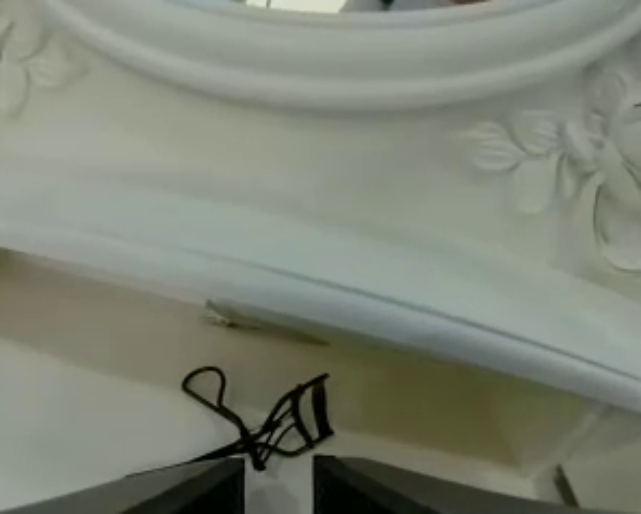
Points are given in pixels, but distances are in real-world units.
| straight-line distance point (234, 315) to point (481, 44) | 21.0 cm |
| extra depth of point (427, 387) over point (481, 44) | 4.8 cm |
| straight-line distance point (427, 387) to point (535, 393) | 6.5 cm |
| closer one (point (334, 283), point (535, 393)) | point (334, 283) |
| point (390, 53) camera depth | 15.2 cm |
